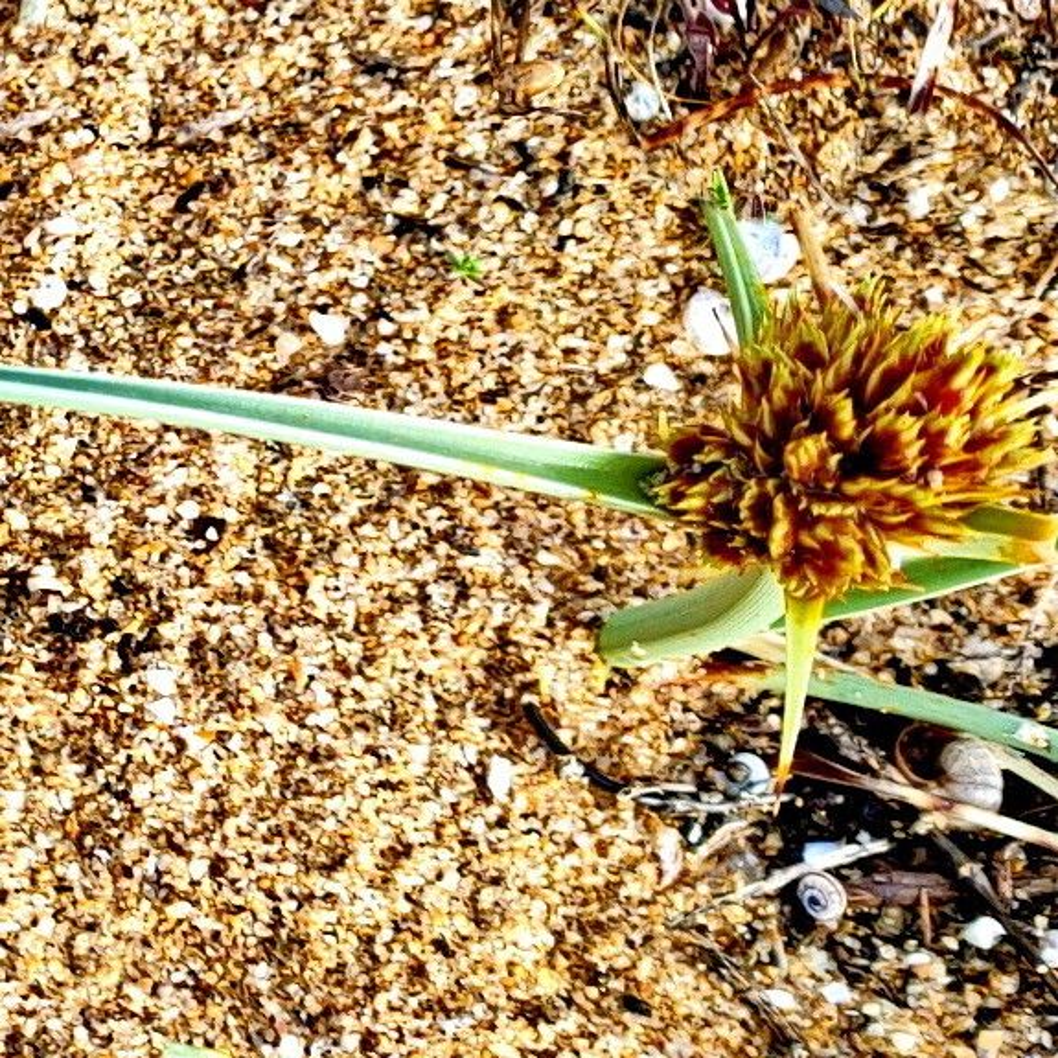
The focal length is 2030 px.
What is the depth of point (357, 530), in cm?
24.6
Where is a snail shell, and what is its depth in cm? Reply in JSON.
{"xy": [972, 773], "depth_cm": 23.5}
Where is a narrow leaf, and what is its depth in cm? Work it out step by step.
Position in the image: (922, 584)
Edges: (825, 611), (1020, 567)
Size in the image = √((1020 − 825)² + (611 − 567)²) = 200 px
Real size ≈ 1.9 cm
Depth = focal length × real size ÷ size in the image = 2030 × 1.9 ÷ 200 = 19.3 cm
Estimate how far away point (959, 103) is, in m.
0.244
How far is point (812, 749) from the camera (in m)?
0.242
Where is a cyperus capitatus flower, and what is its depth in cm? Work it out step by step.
Position in the image: (854, 455)
Edges: (689, 521), (1020, 383)
Size in the image = √((1020 − 689)² + (521 − 383)²) = 359 px
Real size ≈ 3.3 cm
Depth = focal length × real size ÷ size in the image = 2030 × 3.3 ÷ 359 = 18.7 cm
